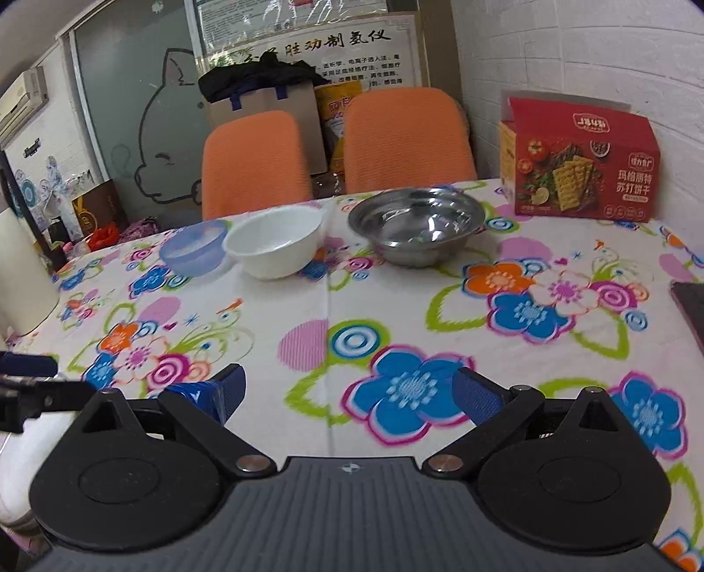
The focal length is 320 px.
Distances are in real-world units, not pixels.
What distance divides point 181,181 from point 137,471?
5.658 feet

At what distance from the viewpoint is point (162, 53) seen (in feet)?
3.409

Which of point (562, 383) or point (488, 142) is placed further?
point (488, 142)

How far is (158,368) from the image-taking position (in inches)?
10.38

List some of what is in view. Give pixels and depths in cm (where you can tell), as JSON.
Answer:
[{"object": "dark phone", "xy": [691, 304]}, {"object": "white bowl", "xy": [275, 247]}, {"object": "steel bowl", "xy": [416, 222], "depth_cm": 36.5}, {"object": "red cracker box", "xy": [581, 163], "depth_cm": 31.7}, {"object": "cream thermos", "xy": [22, 273]}, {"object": "translucent blue bowl", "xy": [194, 251]}]

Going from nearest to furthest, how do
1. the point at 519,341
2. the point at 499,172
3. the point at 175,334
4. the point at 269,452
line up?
the point at 269,452 → the point at 519,341 → the point at 175,334 → the point at 499,172

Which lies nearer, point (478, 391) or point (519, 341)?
point (478, 391)

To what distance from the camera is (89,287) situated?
0.437 meters

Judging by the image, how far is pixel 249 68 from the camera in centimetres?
99.6

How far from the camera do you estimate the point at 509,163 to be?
0.385 metres

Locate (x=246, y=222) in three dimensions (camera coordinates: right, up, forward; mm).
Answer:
(-129, 79, 381)

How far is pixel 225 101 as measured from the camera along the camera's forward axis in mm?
1028

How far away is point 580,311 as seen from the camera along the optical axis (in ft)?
0.771

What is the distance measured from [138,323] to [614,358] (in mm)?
473

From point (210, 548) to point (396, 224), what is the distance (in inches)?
14.22

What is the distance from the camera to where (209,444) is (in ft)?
0.197

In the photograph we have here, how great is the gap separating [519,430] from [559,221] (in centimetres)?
38.9

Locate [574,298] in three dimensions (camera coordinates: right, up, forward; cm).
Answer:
(20.1, -1.0, 24.9)
